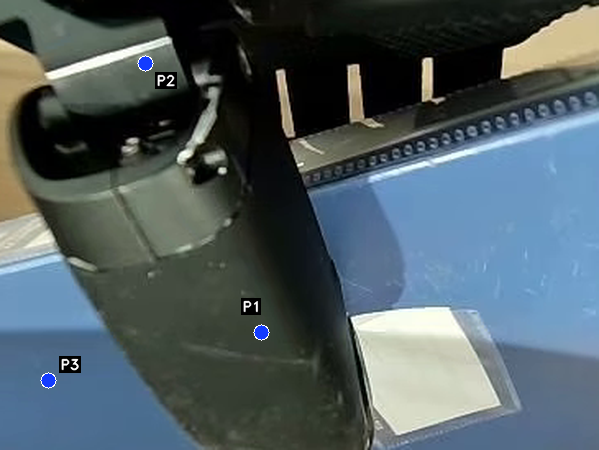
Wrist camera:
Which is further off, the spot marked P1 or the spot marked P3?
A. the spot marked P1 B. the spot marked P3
B.
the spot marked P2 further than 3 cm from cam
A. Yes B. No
A.
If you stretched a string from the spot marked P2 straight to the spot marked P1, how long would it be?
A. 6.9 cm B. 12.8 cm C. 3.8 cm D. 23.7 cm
C.
